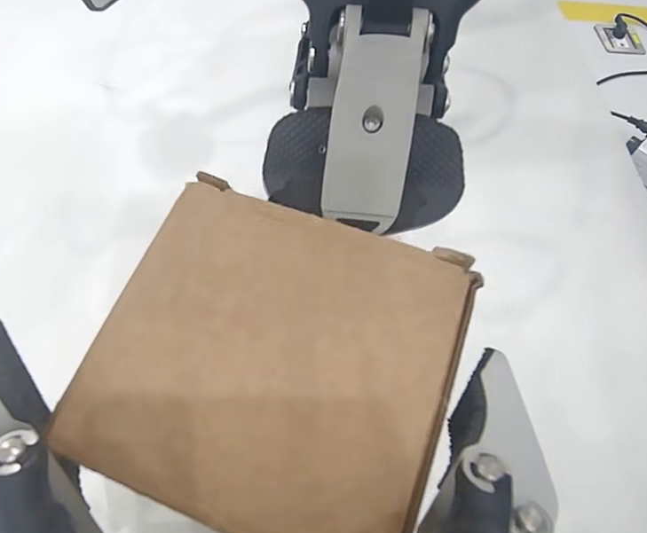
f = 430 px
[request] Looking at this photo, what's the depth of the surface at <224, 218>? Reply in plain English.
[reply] 0.115 meters, roughly.
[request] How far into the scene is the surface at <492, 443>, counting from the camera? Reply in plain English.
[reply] It's 0.091 meters away.
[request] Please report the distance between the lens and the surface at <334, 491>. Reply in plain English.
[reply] The camera is 0.081 meters from the surface at <334, 491>.
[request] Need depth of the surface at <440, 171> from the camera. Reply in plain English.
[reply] Approximately 0.136 meters.
